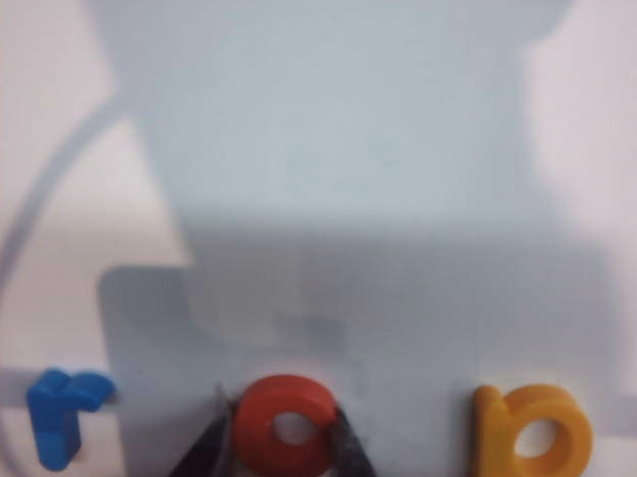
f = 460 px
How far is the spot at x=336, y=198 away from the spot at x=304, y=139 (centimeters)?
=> My estimate is 1.2 cm.
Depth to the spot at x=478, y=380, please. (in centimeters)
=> The depth is 9.6 cm.
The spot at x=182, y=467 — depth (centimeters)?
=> Estimated at 7.8 cm.
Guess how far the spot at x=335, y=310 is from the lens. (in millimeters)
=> Roughly 93 mm.
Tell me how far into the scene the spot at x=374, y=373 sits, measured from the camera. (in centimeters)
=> The camera is 9.7 cm from the spot at x=374, y=373.
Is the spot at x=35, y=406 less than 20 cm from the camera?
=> Yes.
